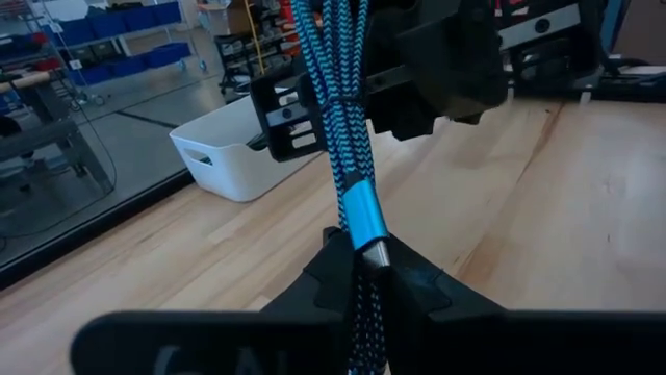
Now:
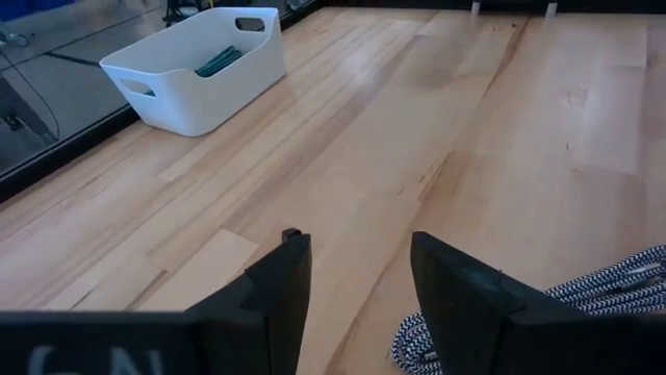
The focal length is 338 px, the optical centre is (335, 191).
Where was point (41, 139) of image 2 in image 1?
[99, 186]
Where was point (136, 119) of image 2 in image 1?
[191, 182]
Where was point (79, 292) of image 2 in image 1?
hidden
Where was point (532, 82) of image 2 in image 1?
[567, 168]
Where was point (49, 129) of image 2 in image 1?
[108, 178]
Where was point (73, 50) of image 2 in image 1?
[139, 110]
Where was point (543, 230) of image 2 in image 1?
hidden
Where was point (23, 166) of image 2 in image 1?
[92, 220]
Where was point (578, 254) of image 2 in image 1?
hidden
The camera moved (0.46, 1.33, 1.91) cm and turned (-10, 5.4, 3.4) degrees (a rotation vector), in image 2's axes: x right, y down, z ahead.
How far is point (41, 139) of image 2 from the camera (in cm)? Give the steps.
Match in image 1: (99, 186)
Lens distortion: small
With the camera's turn undone = (99, 186) rotated by (10, -5.4, -3.4) degrees = (42, 140)
Shift in x = 42 - 41 = 1 px, too small to triangulate
Estimated depth ≈ 230.9 cm
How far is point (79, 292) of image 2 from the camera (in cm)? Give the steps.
Match in image 1: hidden, so can't triangulate
Estimated depth ≈ 25.4 cm
